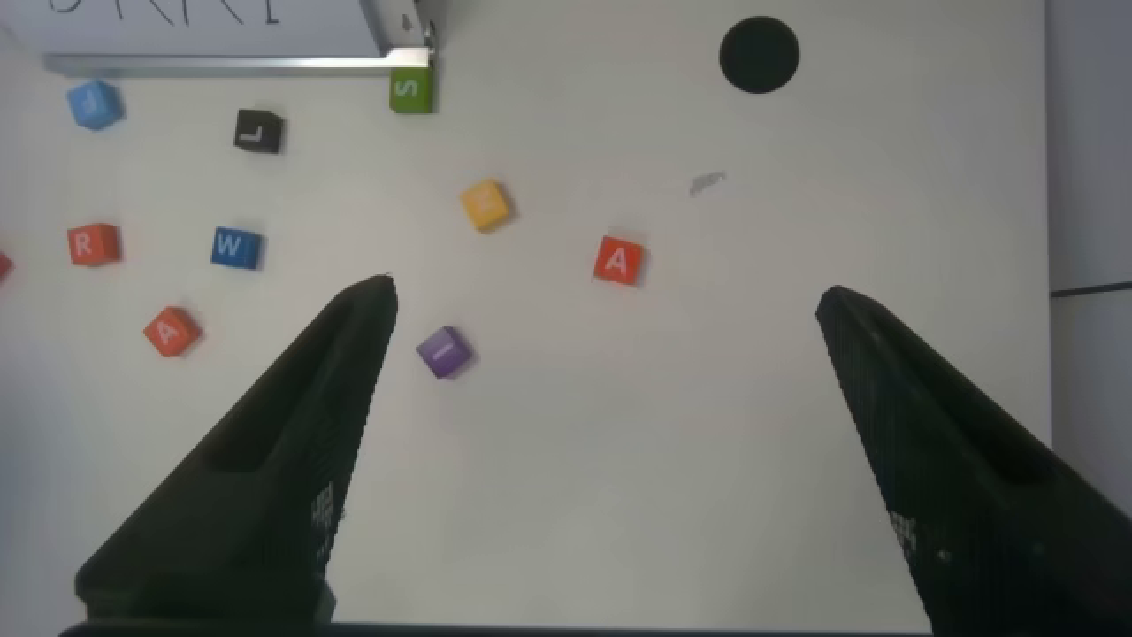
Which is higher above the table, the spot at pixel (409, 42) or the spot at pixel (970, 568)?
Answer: The spot at pixel (970, 568).
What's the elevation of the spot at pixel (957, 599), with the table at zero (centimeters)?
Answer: 34.8 centimeters.
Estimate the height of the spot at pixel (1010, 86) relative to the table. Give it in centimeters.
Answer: 0.0 centimeters.
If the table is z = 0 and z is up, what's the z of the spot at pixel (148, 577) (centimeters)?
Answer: 37.9 centimeters.
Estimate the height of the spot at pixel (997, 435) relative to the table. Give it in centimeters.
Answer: 34.5 centimeters.
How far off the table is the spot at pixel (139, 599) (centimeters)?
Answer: 38.1 centimeters.
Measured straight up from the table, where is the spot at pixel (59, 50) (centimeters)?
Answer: 1.9 centimeters.
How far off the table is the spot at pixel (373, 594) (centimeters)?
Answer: 0.0 centimeters.
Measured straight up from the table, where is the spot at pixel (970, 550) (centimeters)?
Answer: 35.2 centimeters.
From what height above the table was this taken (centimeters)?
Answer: 43.9 centimeters.
